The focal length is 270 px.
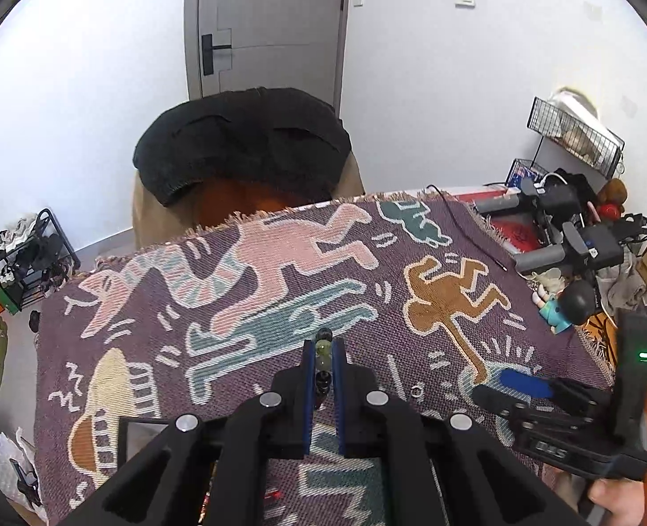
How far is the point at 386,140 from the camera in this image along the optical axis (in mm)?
1295

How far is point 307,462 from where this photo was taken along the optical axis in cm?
19.7

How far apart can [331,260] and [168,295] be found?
0.753 ft

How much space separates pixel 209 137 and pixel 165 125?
11.3 cm

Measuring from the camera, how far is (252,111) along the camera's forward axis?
515 mm

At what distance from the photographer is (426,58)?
0.845 m

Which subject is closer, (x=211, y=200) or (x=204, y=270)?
(x=204, y=270)

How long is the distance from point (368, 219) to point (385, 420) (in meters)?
0.388

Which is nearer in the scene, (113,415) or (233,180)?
(113,415)

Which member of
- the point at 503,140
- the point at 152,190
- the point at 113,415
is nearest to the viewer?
the point at 113,415

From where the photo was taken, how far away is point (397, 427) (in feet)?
0.209

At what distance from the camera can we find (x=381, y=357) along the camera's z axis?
0.278 meters

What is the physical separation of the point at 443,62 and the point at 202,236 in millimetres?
1076

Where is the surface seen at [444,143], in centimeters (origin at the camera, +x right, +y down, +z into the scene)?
(49.3, -49.5, 96.2)

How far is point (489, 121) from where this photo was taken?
731mm

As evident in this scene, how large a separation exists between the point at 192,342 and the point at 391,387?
22.2 cm

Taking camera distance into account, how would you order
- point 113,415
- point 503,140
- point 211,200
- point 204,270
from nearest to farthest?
point 113,415 → point 204,270 → point 211,200 → point 503,140

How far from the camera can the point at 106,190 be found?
120.4 cm

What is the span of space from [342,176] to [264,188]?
0.580 ft

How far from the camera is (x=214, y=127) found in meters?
0.474

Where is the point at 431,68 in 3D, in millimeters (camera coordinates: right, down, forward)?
(440, -806, 851)

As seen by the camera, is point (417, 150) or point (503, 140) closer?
point (503, 140)

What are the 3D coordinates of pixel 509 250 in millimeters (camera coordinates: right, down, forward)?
(341, -26, 417)
